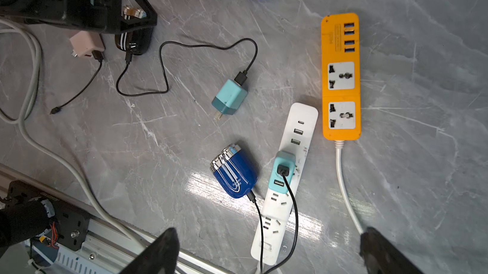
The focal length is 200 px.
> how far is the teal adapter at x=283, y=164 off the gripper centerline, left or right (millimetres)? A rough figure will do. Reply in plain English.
Roughly 14 mm to the right.
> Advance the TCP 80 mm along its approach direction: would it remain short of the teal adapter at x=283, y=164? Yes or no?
Yes.
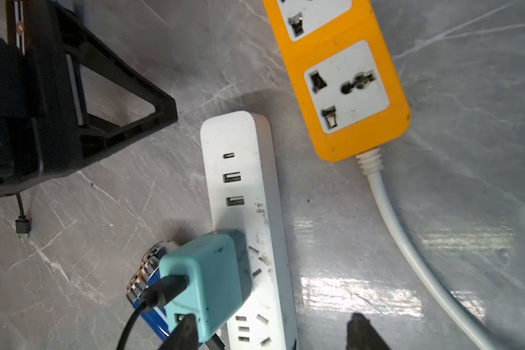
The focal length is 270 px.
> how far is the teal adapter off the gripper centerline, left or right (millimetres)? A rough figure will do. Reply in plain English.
Roughly 33 mm to the left.
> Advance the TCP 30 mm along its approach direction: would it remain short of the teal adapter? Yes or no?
Yes.
